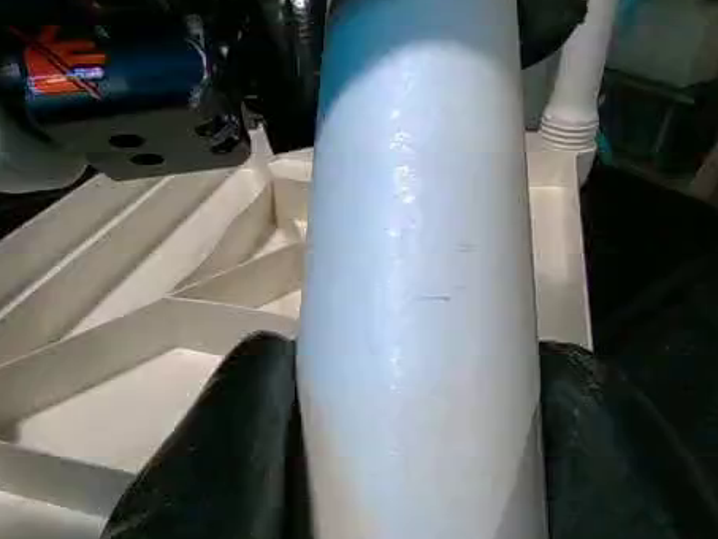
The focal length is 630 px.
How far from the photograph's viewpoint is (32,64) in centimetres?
12.4

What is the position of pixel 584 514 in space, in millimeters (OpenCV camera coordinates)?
(28, 31, 76)

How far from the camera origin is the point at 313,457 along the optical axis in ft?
0.278

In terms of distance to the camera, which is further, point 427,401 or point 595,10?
point 595,10

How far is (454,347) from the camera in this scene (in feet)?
0.278

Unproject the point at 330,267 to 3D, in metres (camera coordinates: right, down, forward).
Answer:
(-0.005, 0.000, 0.096)

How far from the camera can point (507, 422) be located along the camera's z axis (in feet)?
0.273

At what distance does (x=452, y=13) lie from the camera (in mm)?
111

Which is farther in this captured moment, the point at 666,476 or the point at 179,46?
the point at 179,46

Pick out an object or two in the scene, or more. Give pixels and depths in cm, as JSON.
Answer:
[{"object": "leg", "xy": [420, 322], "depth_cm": 8.6}]

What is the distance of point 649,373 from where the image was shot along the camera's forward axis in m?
0.359

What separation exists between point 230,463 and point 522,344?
0.046 metres

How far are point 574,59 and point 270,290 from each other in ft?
1.063

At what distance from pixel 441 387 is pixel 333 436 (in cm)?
1.6

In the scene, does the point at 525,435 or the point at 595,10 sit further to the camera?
the point at 595,10

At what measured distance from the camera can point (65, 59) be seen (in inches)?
4.88

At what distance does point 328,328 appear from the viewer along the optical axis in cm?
9.1
